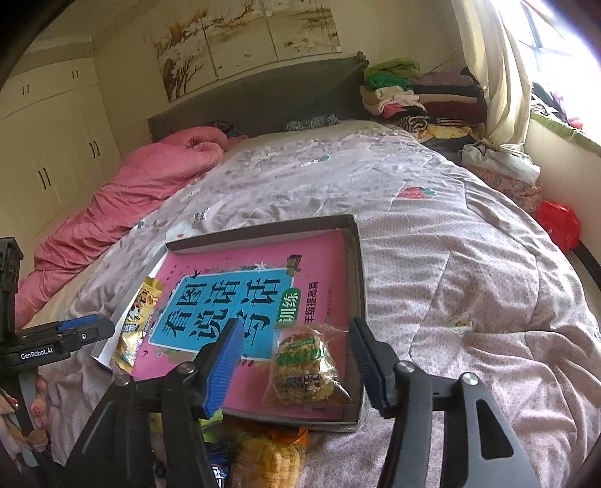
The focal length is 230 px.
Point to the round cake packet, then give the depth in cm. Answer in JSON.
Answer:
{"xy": [306, 370], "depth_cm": 13.7}

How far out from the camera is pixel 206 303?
252 millimetres

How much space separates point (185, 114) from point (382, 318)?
2445mm

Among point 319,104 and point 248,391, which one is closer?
point 248,391

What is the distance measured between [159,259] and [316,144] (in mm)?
711

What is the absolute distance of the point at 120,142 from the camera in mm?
1924

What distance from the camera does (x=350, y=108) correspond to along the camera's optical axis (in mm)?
1567

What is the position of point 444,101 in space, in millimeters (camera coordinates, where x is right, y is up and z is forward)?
(1011, 1106, 1049)

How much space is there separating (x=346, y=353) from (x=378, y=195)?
0.307 m

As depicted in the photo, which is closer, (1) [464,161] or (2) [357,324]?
(2) [357,324]

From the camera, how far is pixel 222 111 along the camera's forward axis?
5.547ft

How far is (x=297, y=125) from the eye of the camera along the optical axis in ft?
5.041

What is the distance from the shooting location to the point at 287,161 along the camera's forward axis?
0.683 m

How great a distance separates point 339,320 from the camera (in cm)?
19.3

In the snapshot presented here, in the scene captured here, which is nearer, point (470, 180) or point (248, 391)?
point (248, 391)

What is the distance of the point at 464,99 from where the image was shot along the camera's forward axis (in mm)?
972

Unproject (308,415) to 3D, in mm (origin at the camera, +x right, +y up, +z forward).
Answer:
(7, -98, 124)

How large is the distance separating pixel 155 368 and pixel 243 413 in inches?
5.39
